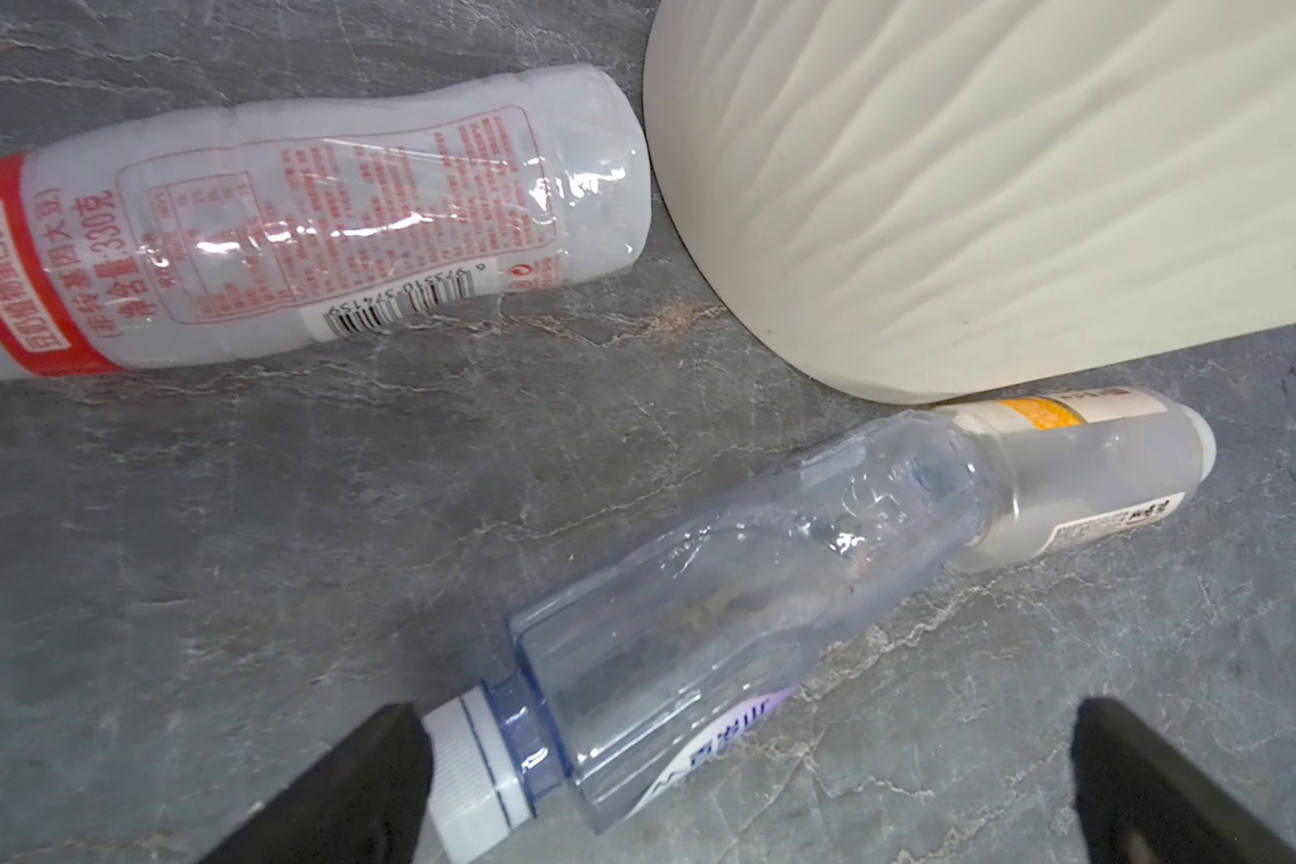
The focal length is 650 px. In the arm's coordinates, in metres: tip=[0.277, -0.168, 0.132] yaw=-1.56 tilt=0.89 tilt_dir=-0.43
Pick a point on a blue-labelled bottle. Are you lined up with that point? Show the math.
Blue-labelled bottle: at (669, 649)
Going straight down, the gripper lands at: (596, 692)
Offset right in the picture ≈ 0.017 m
Offset up in the picture ≈ 0.008 m
Picture right, in the arm's axes = (cos(yaw), sin(yaw)) = (cos(-1.56), sin(-1.56)) = (0.011, -1.000)
Picture up, in the arm's axes = (-sin(yaw), cos(yaw)) = (1.000, 0.011)
Move = offset right × picture right + offset up × picture up = 0.017 × (0.011, -1.000) + 0.008 × (1.000, 0.011) = (0.008, -0.017) m
New position = tip + move = (0.277, -0.168) + (0.008, -0.017) = (0.285, -0.185) m
Distance to move = √(0.008² + (-0.017)²) = 0.019 m
Lined up (within 0.02 m)? 0.019 < 0.02, so yes
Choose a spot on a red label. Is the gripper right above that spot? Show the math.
Red label: at (21, 307)
Going straight down, the gripper lands at: (596, 692)
Offset right in the picture ≈ -0.119 m
Offset up in the picture ≈ 0.071 m
Picture right, in the arm's axes = (cos(yaw), sin(yaw)) = (cos(-1.56), sin(-1.56)) = (0.011, -1.000)
Picture up, in the arm's axes = (-sin(yaw), cos(yaw)) = (1.000, 0.011)
Move = offset right × picture right + offset up × picture up = -0.119 × (0.011, -1.000) + 0.071 × (1.000, 0.011) = (0.070, 0.120) m
New position = tip + move = (0.277, -0.168) + (0.070, 0.120) = (0.347, -0.048) m
Distance to move = √(0.070² + 0.120²) = 0.139 m
Lined up (within 0.02 m)? 0.139 ≥ 0.02, so no
